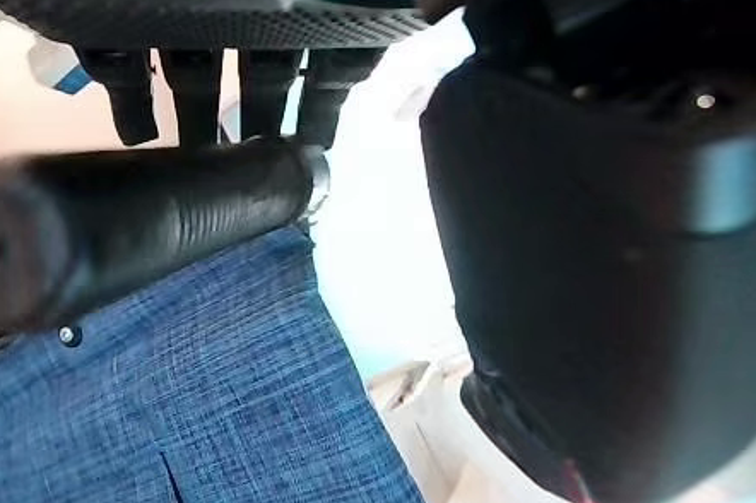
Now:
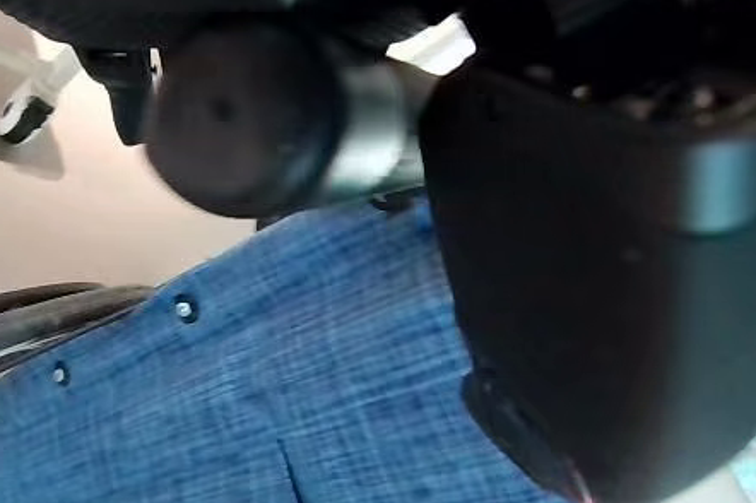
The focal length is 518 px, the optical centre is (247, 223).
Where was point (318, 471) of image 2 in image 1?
[196, 477]
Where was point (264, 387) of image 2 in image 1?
[145, 404]
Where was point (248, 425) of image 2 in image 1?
[133, 441]
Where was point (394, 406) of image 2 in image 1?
[255, 413]
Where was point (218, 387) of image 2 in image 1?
[103, 408]
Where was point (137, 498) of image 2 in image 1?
out of view
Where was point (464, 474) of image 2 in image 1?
[313, 467]
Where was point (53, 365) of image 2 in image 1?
out of view
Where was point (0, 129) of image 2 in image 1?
out of view
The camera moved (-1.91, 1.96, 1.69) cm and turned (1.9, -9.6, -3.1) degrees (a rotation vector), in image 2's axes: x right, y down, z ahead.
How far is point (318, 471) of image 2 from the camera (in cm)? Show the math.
In image 1: (196, 477)
Lens distortion: small
With the camera's turn undone = (196, 477) rotated by (-1.9, 9.6, 3.1) degrees = (269, 497)
Parallax in x = 269 - 318 = -49 px
Pixels from centre = 269 - 247 = 22 px
Depth = (focal length * move right - pixels from centre * move ahead) / parallax = (518 * (-1.91) - 22 * 1.69) / (-49) = (-989.38 - 37.18) / (-49) = -1026.56 / (-49) = 21.0 cm
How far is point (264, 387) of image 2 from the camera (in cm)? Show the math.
In image 1: (145, 404)
Lens distortion: small
With the camera's turn undone = (145, 404) rotated by (-1.9, 9.6, 3.1) degrees = (222, 416)
Parallax in x = 222 - 264 = -42 px
Pixels from centre = 222 - 247 = -25 px
Depth = (focal length * move right - pixels from centre * move ahead) / parallax = (518 * (-1.91) - (-25) * 1.69) / (-42) = (-989.38 - (-42.25)) / (-42) = -947.13 / (-42) = 22.6 cm
